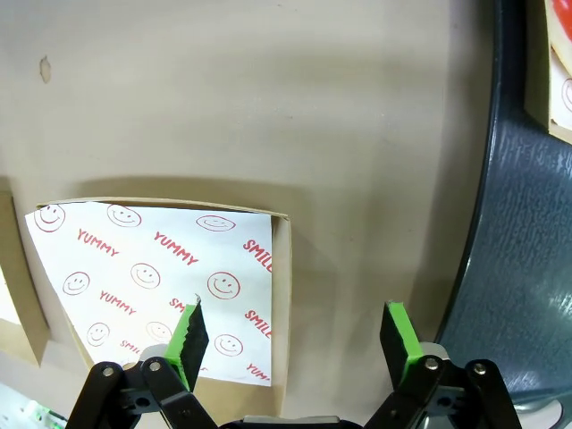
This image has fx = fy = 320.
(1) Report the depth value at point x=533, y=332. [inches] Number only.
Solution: 6
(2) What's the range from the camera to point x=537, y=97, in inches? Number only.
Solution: 4
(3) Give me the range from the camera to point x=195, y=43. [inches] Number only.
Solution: 5
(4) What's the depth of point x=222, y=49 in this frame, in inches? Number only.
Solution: 5
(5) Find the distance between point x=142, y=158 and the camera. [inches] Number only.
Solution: 6
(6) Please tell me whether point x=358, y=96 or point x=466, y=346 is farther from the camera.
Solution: point x=466, y=346
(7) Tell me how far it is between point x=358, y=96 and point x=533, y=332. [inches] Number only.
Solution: 7
